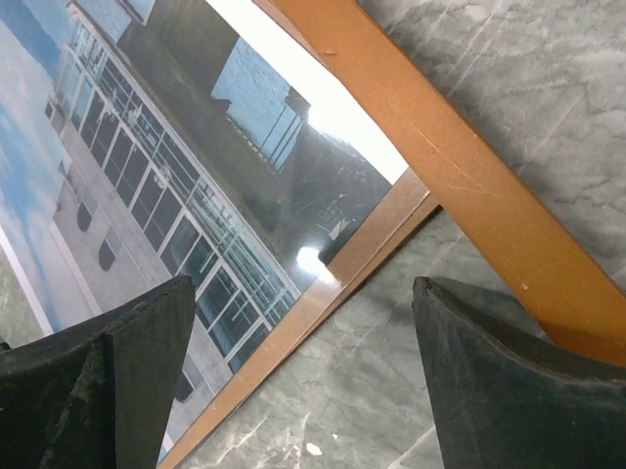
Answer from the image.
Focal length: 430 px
Find the distance between the surface at <534, 42> and the surface at <248, 254>.
Answer: 136 millimetres
How far would I have to move to get from the surface at <75, 177> to the surface at <283, 323> in a straight line?
Answer: 190 millimetres
Is the separation between the surface at <619, 103> and the camera under 50 millimetres?
Answer: nope
How far would I have to move to get from the surface at <519, 337> to the surface at <365, 405> in a straight line?
Answer: 97 millimetres
The surface at <248, 254> or the surface at <534, 42>, which one's closer?
Answer: the surface at <534, 42>
Find the depth of the surface at <519, 337>.
Answer: 89 millimetres
